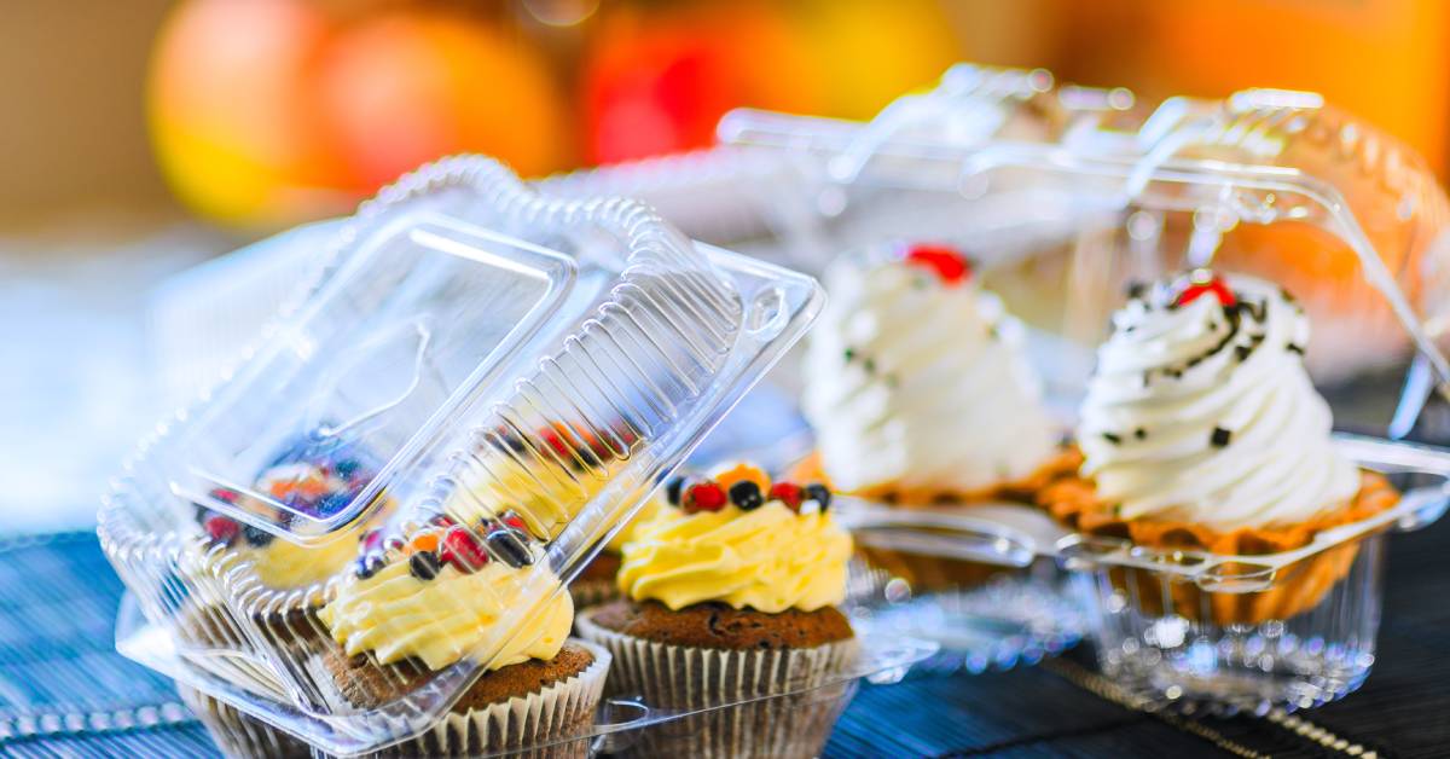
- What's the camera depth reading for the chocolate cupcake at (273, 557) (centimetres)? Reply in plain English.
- I'd estimate 58.8 centimetres.
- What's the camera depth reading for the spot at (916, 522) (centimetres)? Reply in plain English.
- The spot at (916, 522) sits about 67.1 centimetres away.
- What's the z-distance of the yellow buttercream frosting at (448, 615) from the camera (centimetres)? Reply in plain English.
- The camera is 55.5 centimetres from the yellow buttercream frosting at (448, 615).
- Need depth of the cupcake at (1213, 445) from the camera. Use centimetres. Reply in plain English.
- The depth is 63.0 centimetres.
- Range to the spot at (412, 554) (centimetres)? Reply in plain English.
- The depth is 56.3 centimetres.
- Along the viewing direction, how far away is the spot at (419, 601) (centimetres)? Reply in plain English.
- It's about 55.8 centimetres away.
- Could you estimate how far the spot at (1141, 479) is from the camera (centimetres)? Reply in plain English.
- 64.0 centimetres or so.
